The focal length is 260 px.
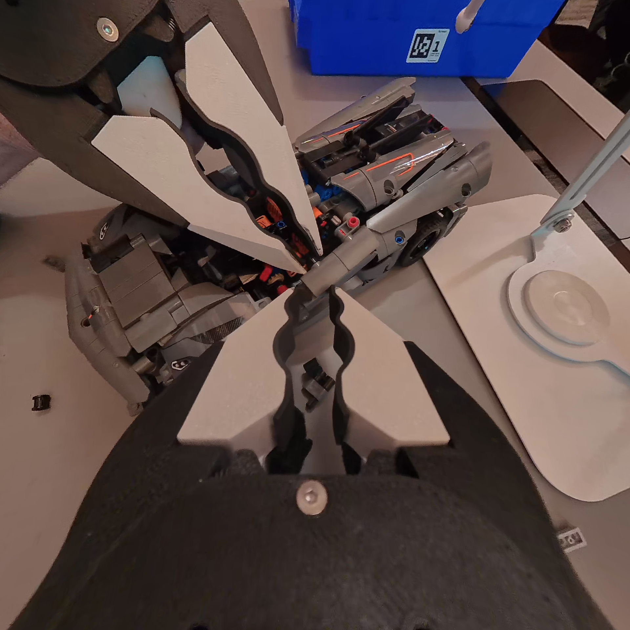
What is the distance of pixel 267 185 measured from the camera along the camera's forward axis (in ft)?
0.41

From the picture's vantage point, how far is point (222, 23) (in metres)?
0.10

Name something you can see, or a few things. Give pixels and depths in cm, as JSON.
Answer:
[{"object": "blue bin", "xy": [409, 34], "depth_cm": 29.6}, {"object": "grey beam", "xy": [344, 259], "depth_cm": 14.9}]

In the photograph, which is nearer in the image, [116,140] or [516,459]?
[516,459]

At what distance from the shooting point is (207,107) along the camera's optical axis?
0.11 meters

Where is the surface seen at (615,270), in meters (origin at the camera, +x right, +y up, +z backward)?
(0.258, 0.038, -0.227)

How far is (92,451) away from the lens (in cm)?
15.4

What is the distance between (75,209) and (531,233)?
1.284 feet

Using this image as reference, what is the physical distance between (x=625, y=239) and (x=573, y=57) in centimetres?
193.6

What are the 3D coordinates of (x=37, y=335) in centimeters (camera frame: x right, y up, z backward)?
(-18.7, -1.4, -17.8)

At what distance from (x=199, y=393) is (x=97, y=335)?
102 mm

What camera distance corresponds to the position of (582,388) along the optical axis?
18.4 centimetres

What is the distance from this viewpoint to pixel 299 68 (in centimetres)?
33.1

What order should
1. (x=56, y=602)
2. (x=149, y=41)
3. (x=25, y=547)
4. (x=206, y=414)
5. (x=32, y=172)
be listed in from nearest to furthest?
(x=56, y=602) < (x=206, y=414) < (x=149, y=41) < (x=25, y=547) < (x=32, y=172)

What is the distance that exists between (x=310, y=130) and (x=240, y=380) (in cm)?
18.6

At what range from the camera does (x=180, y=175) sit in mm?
110

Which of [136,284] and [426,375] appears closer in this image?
[426,375]

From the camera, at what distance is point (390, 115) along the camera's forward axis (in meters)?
0.18
